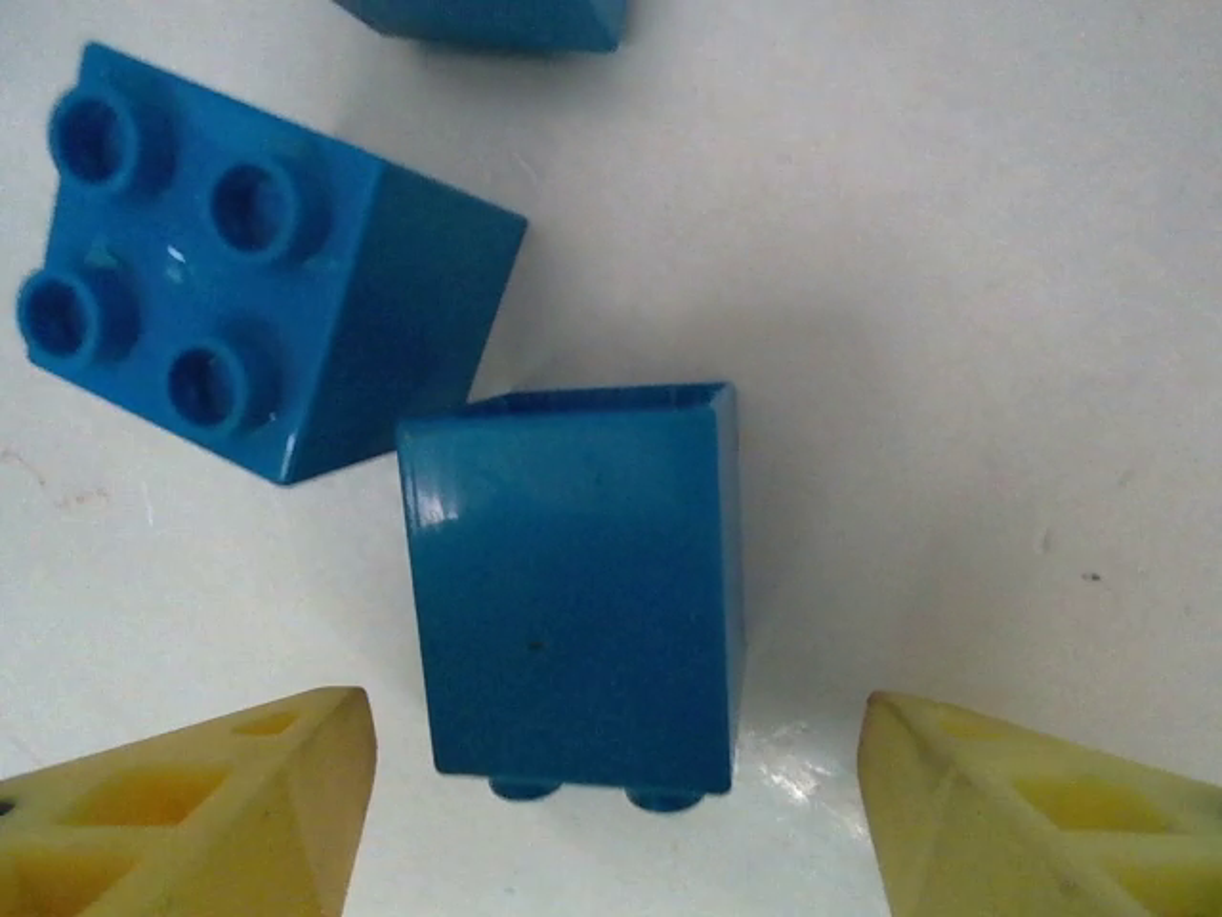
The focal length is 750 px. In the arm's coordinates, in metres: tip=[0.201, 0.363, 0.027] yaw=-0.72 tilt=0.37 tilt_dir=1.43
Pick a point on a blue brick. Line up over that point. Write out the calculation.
Blue brick: pixel (573, 574)
Where the gripper would land: (618, 726)
Offset right in the picture ≈ 0.000 m
Offset up in the picture ≈ 0.025 m
Picture right, in the arm's axes = (cos(yaw), sin(yaw)) = (cos(-0.72), sin(-0.72)) = (0.752, -0.659)
Picture up, in the arm's axes = (-sin(yaw), cos(yaw)) = (0.659, 0.752)
Move = offset right × picture right + offset up × picture up = 0.000 × (0.752, -0.659) + 0.025 × (0.659, 0.752) = (0.016, 0.019) m
New position = tip + move = (0.201, 0.363) + (0.016, 0.019) = (0.217, 0.382) m
Distance to move = √(0.016² + 0.019²) = 0.025 m
Lined up before the move (within 0.02 m)? 0.025 ≥ 0.02, so no
